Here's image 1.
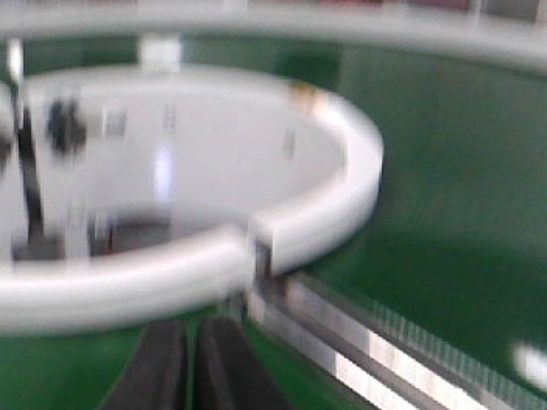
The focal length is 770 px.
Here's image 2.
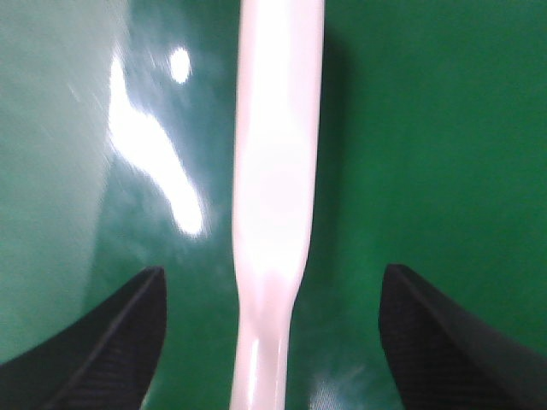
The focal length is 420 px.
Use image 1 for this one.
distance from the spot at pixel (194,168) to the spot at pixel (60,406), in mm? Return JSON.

{"estimate_mm": 641}

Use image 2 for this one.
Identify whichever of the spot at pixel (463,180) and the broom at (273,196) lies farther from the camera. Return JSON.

{"estimate": "spot at pixel (463,180)"}

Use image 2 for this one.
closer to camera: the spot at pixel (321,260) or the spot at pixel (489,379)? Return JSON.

{"estimate": "spot at pixel (489,379)"}

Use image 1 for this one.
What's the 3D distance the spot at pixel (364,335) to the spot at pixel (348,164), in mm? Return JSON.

{"estimate_mm": 262}

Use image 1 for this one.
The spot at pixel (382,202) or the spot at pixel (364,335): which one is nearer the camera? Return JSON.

{"estimate": "spot at pixel (364,335)"}

